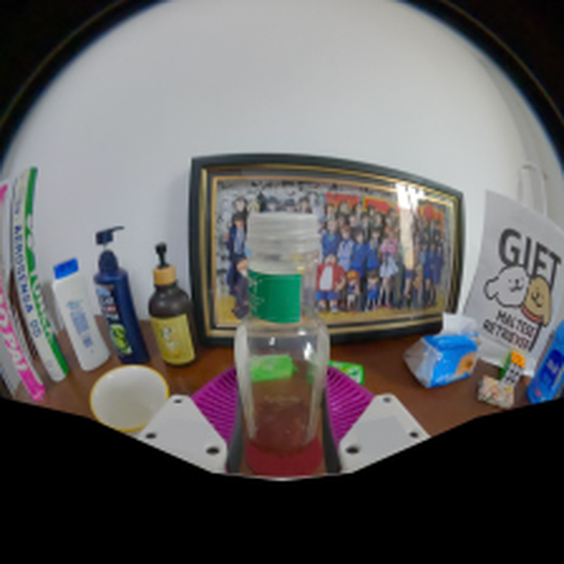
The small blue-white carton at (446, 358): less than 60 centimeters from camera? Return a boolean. True
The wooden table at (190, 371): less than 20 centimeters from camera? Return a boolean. False
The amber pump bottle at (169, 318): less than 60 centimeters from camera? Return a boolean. True
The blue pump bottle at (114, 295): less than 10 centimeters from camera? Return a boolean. False
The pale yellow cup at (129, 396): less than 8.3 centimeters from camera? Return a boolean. False
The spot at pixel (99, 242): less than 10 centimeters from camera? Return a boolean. False
